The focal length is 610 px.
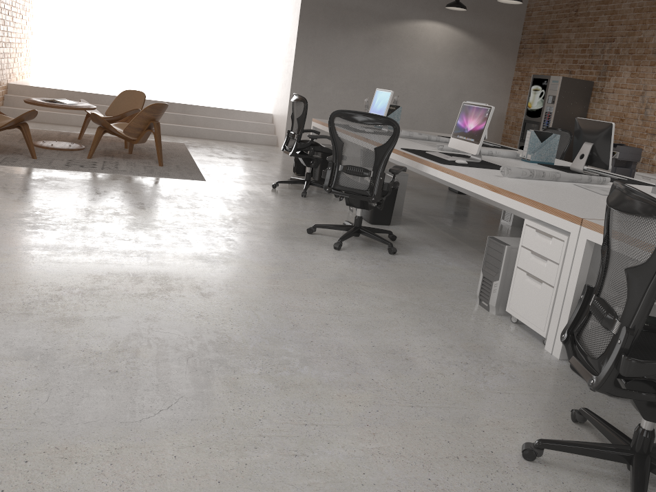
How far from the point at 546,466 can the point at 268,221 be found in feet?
11.4

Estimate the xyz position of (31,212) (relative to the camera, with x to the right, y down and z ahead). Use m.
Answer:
(-2.26, -0.26, 4.65)

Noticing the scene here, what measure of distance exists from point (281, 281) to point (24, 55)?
9.75 meters

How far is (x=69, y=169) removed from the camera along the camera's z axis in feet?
20.9

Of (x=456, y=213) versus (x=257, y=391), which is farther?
(x=456, y=213)

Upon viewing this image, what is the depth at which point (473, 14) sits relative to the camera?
10.7 metres

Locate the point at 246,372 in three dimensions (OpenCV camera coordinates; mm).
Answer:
(-355, 552, 2709)

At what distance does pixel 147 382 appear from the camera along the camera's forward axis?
2.52 m

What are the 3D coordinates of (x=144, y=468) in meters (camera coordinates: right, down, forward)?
(-0.59, 0.71, 2.01)

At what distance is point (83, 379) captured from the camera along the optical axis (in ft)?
8.12

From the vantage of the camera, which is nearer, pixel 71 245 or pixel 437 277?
pixel 71 245

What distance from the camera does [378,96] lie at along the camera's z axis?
7.07 metres

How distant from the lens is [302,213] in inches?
231

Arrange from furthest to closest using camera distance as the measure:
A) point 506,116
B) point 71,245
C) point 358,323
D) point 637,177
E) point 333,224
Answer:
point 506,116 > point 637,177 > point 333,224 > point 71,245 > point 358,323

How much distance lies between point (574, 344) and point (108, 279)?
252cm

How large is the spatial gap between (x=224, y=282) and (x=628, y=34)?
778cm

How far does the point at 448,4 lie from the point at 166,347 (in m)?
8.68

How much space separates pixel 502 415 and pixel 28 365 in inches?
78.1

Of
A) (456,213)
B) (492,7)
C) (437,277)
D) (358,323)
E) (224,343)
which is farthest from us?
(492,7)

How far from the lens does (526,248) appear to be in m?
3.59

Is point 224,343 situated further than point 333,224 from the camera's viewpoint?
No

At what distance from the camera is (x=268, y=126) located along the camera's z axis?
11032 mm

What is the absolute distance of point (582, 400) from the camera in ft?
9.46
